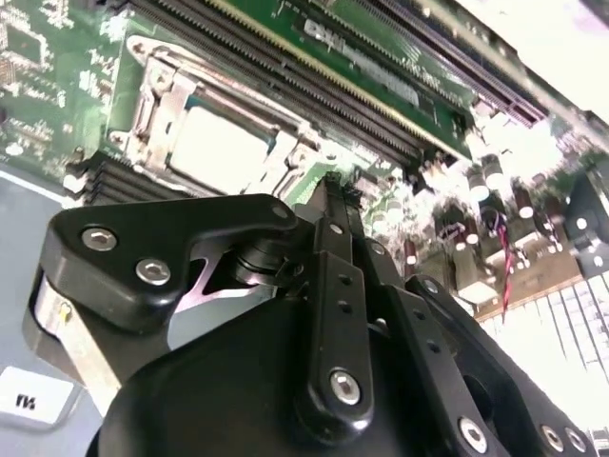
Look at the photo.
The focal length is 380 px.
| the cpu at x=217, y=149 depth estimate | 17.8cm |
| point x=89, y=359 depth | 6.8cm |
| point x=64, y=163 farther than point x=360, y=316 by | 13.2cm |
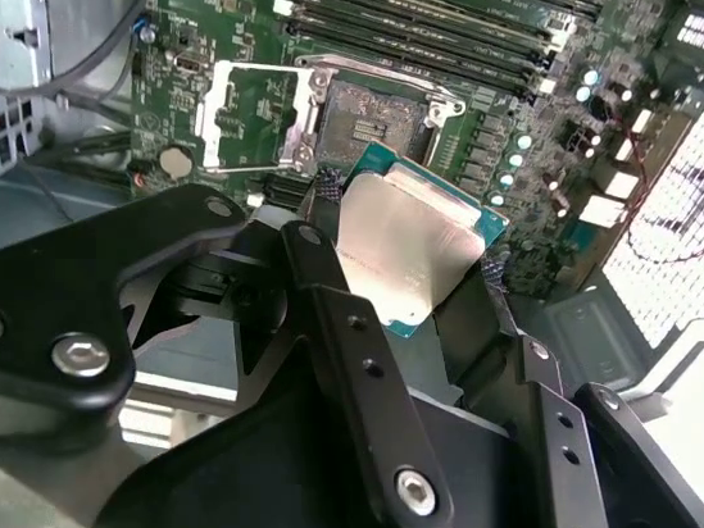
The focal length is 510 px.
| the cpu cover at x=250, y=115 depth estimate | 31.2cm |
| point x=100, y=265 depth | 7.5cm |
